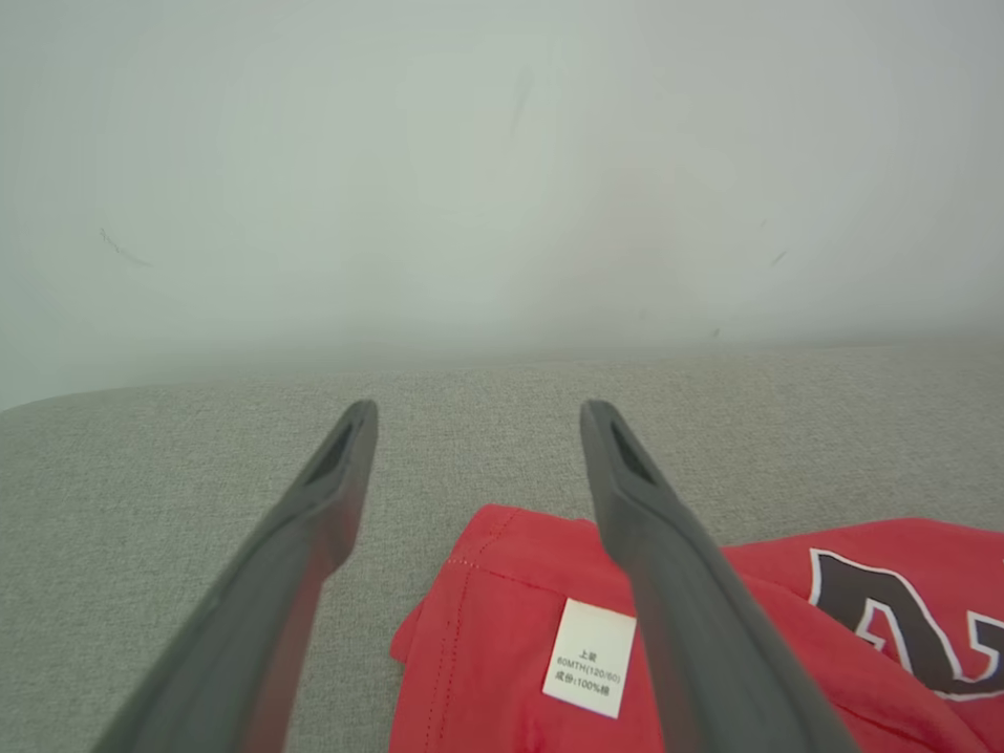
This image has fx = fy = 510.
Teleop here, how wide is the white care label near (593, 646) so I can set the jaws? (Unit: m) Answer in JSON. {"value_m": 0.027}
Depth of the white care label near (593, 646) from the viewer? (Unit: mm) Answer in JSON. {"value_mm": 188}
